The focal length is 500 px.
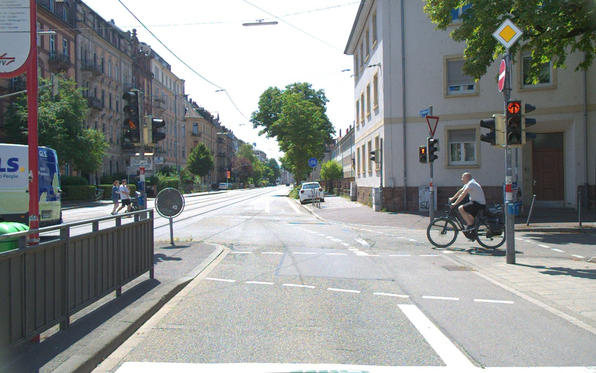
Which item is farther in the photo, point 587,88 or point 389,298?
point 587,88

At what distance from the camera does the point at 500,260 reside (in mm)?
10172

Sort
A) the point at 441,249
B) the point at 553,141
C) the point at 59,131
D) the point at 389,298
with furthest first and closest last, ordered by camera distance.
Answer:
the point at 59,131
the point at 553,141
the point at 441,249
the point at 389,298

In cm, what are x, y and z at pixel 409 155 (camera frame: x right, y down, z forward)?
(488, -121, 2300)

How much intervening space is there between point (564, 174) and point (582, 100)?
9.65 ft

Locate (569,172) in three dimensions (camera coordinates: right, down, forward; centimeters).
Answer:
(1100, -44, 2066)

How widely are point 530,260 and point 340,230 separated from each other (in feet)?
22.5

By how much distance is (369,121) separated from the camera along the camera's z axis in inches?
1094

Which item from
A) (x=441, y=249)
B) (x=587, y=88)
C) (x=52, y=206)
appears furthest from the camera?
(x=587, y=88)

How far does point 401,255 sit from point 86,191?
34904mm

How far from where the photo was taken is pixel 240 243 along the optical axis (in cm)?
1234

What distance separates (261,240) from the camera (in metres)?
13.3

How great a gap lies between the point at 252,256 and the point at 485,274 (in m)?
4.67

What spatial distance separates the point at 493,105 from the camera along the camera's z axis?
21630 millimetres

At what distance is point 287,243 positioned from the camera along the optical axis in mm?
12574

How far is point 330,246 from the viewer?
12.3m

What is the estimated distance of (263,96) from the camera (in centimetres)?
6243

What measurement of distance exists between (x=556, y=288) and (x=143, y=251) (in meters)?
6.04

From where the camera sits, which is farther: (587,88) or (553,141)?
(553,141)

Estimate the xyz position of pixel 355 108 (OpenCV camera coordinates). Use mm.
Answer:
(3646, -4963, 34803)

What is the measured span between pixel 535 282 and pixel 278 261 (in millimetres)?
4560

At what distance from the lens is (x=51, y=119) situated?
3438 cm
